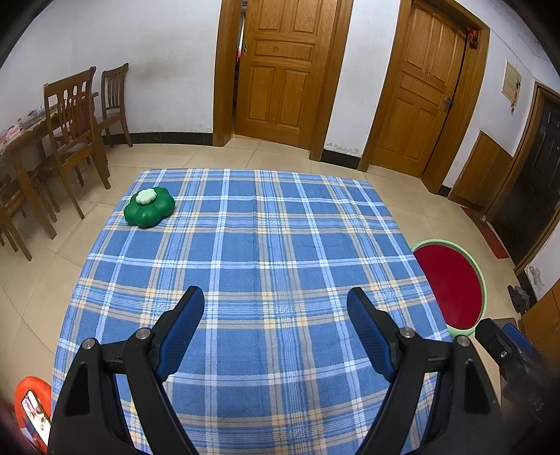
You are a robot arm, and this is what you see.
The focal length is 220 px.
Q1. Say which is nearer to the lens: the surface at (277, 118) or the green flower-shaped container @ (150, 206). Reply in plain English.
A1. The green flower-shaped container @ (150, 206) is closer.

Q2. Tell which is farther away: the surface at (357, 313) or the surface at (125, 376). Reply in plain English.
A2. The surface at (125, 376), by depth.

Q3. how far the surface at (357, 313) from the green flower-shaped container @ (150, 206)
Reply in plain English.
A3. roughly 338 millimeters

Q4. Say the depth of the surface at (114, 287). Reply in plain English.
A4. Around 226 millimeters.

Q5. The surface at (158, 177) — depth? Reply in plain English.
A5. Roughly 416 millimeters from the viewpoint.

